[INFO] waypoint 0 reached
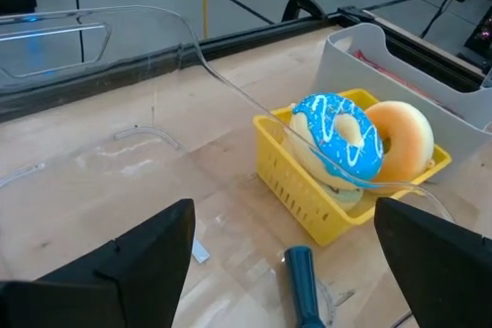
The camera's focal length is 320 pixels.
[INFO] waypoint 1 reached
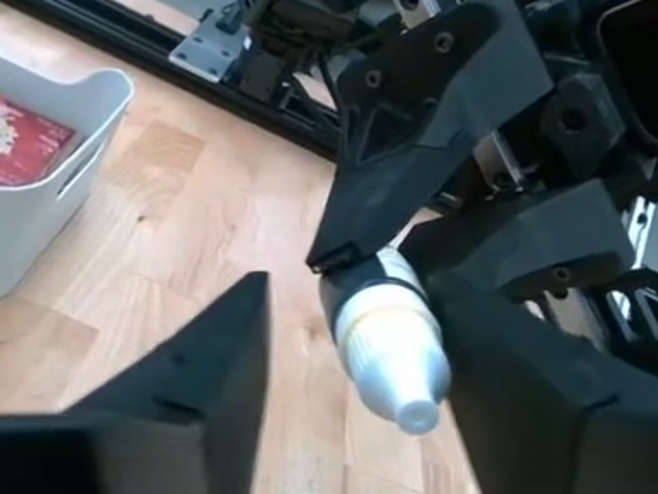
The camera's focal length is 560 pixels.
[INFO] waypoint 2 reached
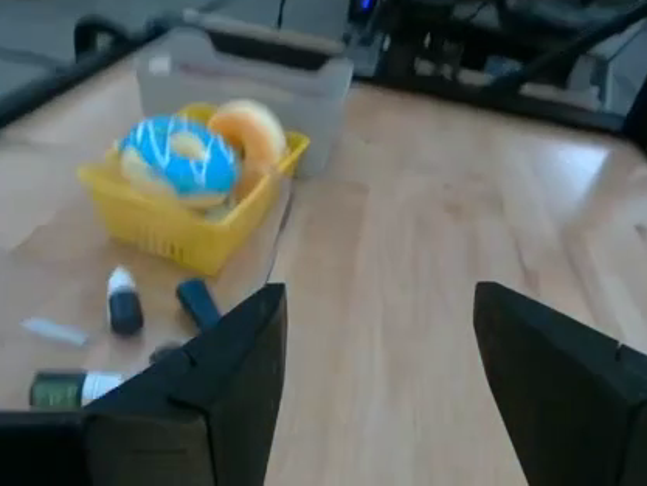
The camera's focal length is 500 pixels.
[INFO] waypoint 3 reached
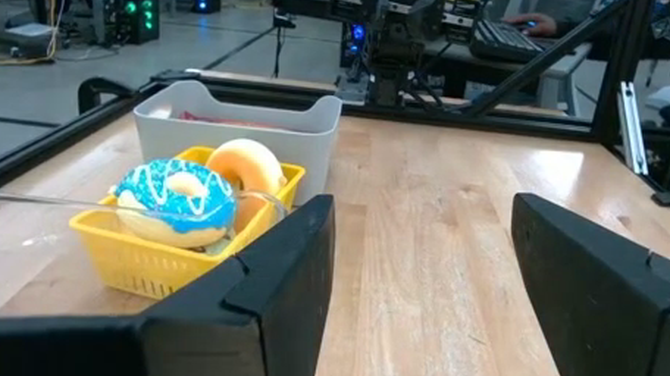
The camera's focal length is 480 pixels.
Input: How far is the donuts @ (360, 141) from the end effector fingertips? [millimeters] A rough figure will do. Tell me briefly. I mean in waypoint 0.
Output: It's 164 mm.
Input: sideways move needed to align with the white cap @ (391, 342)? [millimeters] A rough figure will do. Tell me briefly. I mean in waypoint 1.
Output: It comes to 5 mm right.
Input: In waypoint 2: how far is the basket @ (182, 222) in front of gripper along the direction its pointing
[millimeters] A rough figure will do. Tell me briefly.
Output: About 206 mm along the axis.
